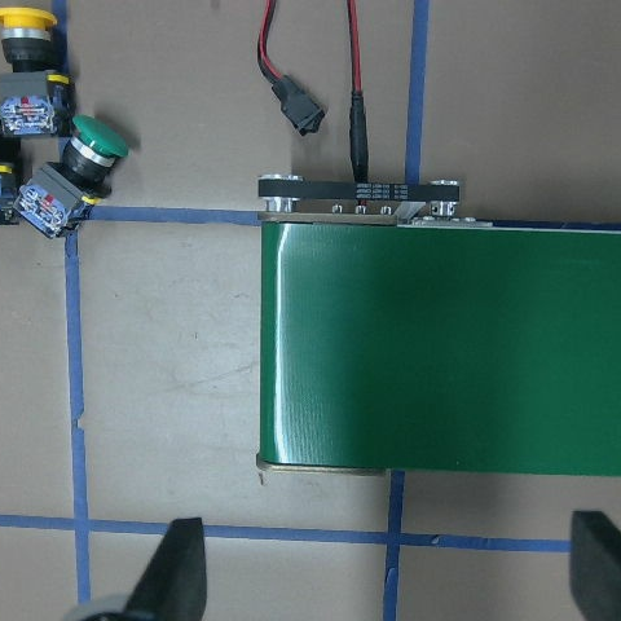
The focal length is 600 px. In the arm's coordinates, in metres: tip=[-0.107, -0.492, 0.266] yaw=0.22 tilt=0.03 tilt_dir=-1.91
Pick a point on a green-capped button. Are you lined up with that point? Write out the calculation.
Green-capped button: pixel (97, 136)
Where the gripper would land: (363, 362)
Offset right in the picture ≈ -0.167 m
Offset up in the picture ≈ 0.143 m
Picture right, in the arm's axes = (cos(yaw), sin(yaw)) = (cos(0.22), sin(0.22)) = (0.976, 0.218)
Picture up, in the arm's axes = (-sin(yaw), cos(yaw)) = (-0.218, 0.976)
Move = offset right × picture right + offset up × picture up = -0.167 × (0.976, 0.218) + 0.143 × (-0.218, 0.976) = (-0.194, 0.103) m
New position = tip + move = (-0.107, -0.492) + (-0.194, 0.103) = (-0.301, -0.389) m
Length of the move = √((-0.194)² + 0.103²) = 0.220 m
Lined up (within 0.02 m)? 0.220 ≥ 0.02, so no
